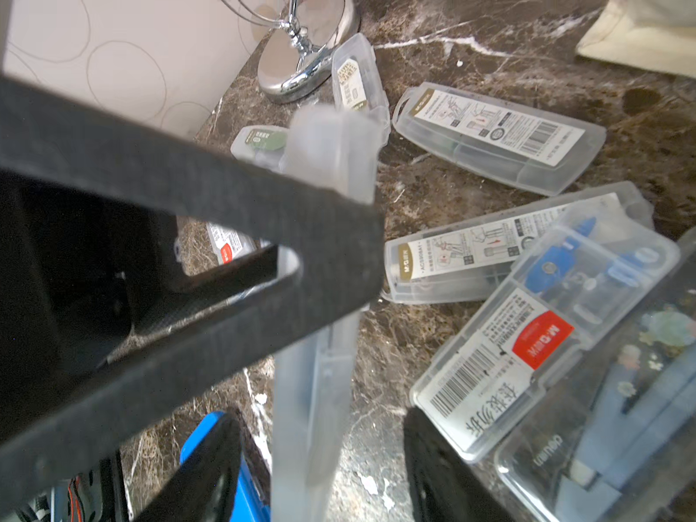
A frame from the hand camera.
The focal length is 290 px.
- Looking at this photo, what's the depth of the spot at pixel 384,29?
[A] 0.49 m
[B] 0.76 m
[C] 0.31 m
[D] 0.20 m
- C
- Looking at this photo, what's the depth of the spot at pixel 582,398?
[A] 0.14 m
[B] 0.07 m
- A
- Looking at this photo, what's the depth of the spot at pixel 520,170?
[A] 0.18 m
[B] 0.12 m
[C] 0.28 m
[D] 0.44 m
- A
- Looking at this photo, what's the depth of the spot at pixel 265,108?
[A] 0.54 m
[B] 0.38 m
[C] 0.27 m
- B
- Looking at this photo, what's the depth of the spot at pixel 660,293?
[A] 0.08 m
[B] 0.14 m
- B
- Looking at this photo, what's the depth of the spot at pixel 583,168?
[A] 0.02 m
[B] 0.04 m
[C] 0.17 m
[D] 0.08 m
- C
